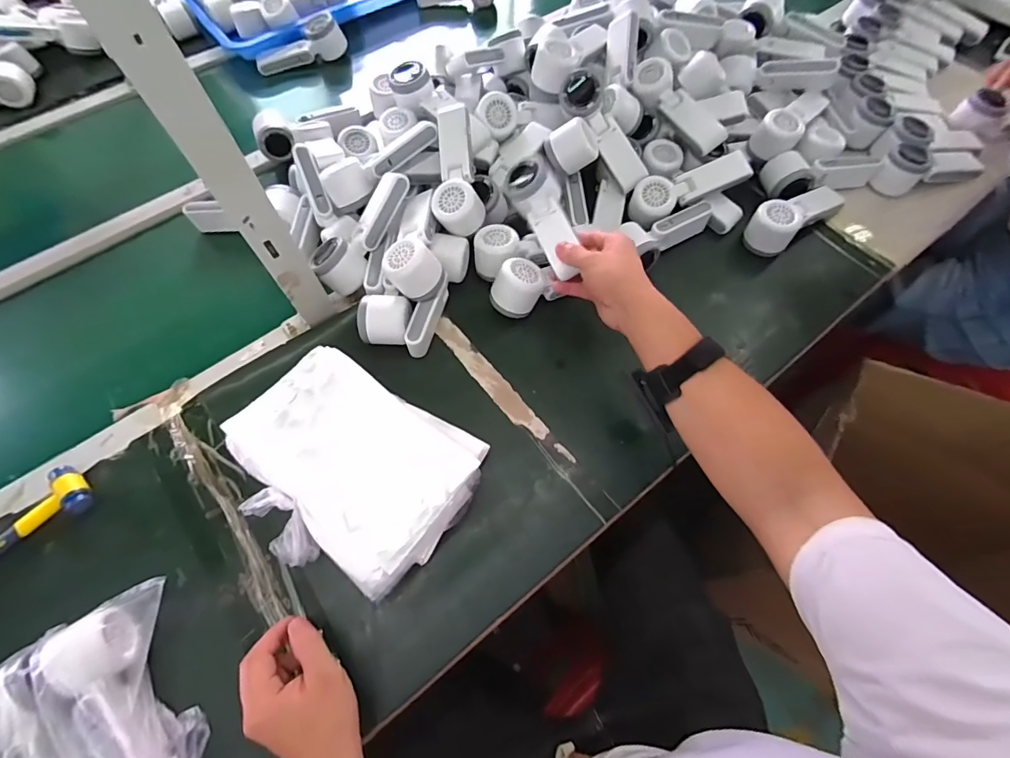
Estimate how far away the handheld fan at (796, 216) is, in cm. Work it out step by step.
Endpoints: (747, 249), (831, 189)
Real size ≈ 14.4 cm
Apparent size = sqrt((831 - 747)^2 + (249 - 189)^2) = 103 px
Focal length ≈ 460 px
Depth = focal length * real size / apparent size = 460 * 14.4 / 103 = 64.3 cm
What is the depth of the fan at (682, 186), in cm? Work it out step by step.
Endpoints: (628, 217), (750, 163)
Real size ≈ 18.5 cm
Apparent size = sqrt((750 - 628)^2 + (217 - 163)^2) = 133 px
Depth = focal length * real size / apparent size = 460 * 18.5 / 133 = 64.0 cm
